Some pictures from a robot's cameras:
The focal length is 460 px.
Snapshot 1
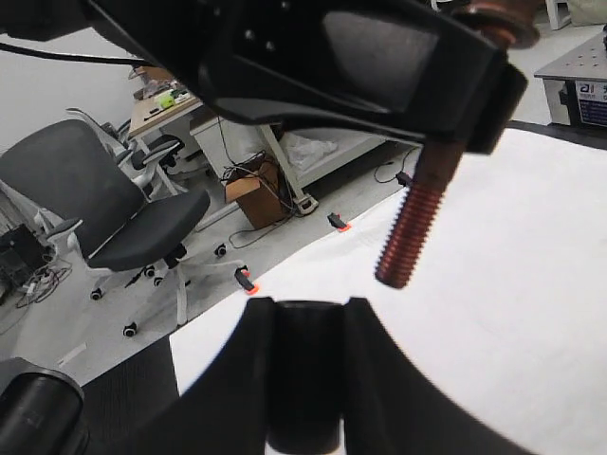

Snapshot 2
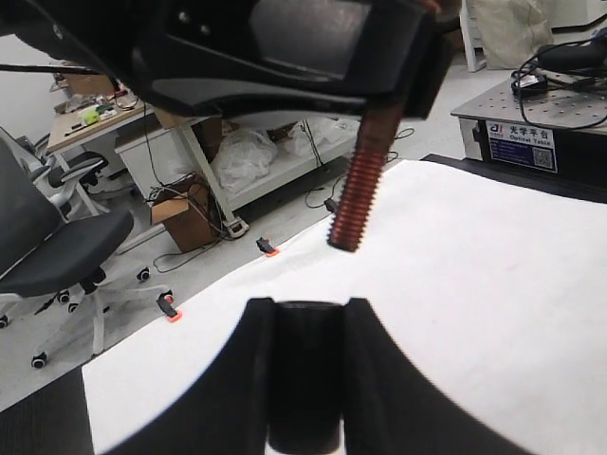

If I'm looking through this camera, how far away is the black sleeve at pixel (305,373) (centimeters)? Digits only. 10
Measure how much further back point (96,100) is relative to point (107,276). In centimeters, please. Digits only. 58
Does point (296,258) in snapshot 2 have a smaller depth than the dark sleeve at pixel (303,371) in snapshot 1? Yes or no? no
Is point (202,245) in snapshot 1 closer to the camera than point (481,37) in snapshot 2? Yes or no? yes
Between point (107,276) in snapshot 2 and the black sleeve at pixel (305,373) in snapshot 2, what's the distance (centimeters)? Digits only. 251
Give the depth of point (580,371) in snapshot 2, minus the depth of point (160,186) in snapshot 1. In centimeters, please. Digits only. -221
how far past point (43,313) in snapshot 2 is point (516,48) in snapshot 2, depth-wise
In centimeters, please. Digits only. 48
